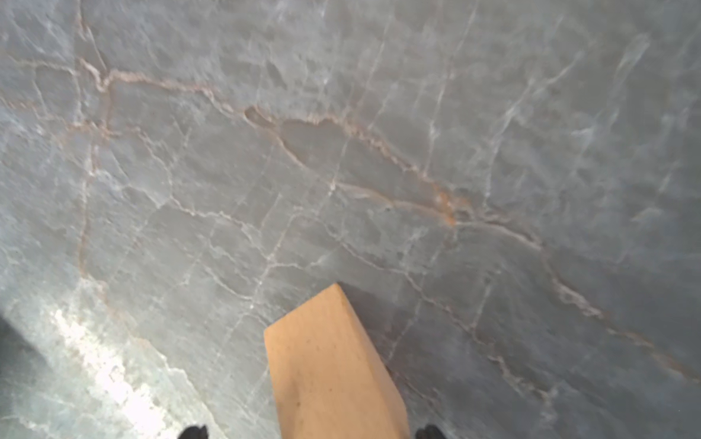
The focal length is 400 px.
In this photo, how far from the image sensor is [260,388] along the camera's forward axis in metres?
0.127

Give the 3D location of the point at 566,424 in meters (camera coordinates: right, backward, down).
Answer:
(0.061, -0.121, 0.055)

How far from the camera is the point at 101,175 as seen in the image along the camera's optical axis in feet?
0.437

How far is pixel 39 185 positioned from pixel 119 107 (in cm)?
4.2

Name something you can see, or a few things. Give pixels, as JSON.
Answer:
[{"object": "tan triangle", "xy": [335, 404]}]

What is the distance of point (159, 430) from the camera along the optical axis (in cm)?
12.8

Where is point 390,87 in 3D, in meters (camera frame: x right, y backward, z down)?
(0.012, -0.128, -0.038)

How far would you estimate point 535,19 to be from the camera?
0.413 ft

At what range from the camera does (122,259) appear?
0.132 m

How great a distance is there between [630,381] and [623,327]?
0.014 m

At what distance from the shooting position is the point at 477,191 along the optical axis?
125 mm

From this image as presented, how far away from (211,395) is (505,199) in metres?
0.110

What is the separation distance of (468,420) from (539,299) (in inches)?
1.54

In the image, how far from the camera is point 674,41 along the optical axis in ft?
0.405

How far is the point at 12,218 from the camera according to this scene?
5.31 inches
